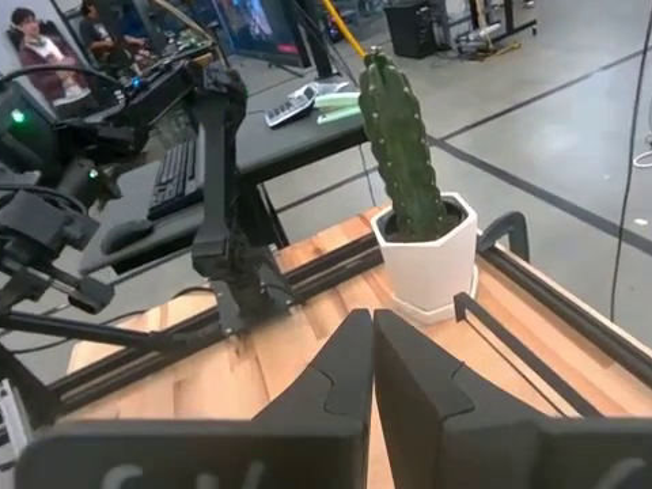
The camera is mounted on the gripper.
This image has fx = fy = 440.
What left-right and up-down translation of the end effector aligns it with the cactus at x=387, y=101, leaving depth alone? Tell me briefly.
Slide 45 mm right and 35 mm up.
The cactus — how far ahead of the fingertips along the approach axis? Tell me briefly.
416 mm or so.
